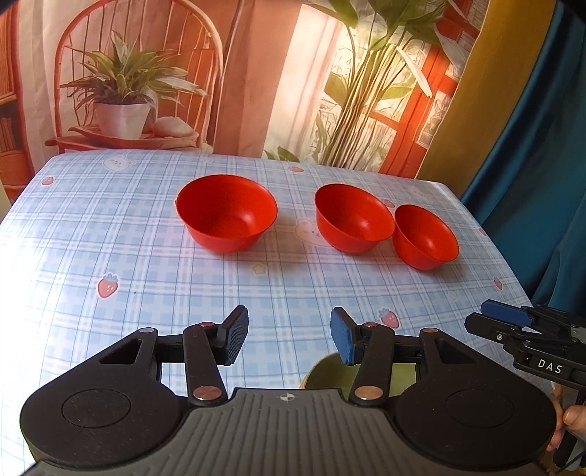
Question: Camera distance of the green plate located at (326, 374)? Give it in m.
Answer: 0.199

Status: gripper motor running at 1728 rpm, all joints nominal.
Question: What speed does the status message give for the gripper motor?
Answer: The gripper motor is running at 1728 rpm.

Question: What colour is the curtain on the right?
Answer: Dark teal blue.

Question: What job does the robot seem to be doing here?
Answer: It seems to be handling or arranging bowls and a dish on the table.

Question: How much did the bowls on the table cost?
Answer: Can't tell from the photo.

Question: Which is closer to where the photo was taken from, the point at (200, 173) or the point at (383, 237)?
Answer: point at (383, 237)

